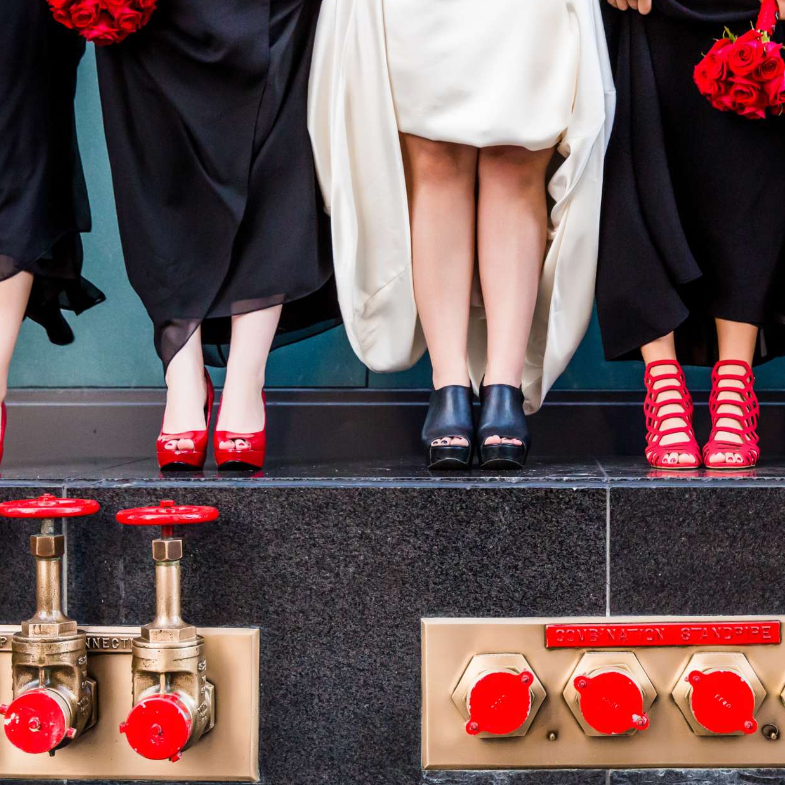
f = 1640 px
The span of the red high heel shoe located at x=666, y=413 from edge to edge is 0.3 feet.
The red caged heel sandal located at x=733, y=416 has a depth from the camera of 10.1 feet.
The red high heel shoe located at x=666, y=413 appears at a camera distance of 10.1 feet.
At its longest, the red sign plate located at x=659, y=633 measures roughly 1.2 feet.
The real width of the red caged heel sandal located at x=733, y=416 is roughly 0.3 feet.
